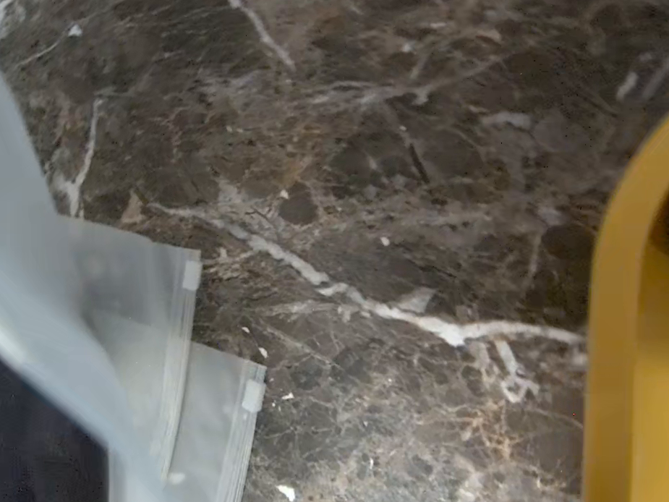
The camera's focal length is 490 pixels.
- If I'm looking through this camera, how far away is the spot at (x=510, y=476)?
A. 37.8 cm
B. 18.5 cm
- B
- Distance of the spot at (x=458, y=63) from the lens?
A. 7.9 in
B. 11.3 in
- A
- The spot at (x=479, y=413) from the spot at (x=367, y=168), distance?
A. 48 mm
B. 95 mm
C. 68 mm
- B
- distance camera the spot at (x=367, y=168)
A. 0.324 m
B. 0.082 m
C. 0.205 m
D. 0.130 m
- C
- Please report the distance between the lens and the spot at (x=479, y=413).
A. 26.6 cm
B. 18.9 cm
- B
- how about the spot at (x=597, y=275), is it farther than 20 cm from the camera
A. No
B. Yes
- A
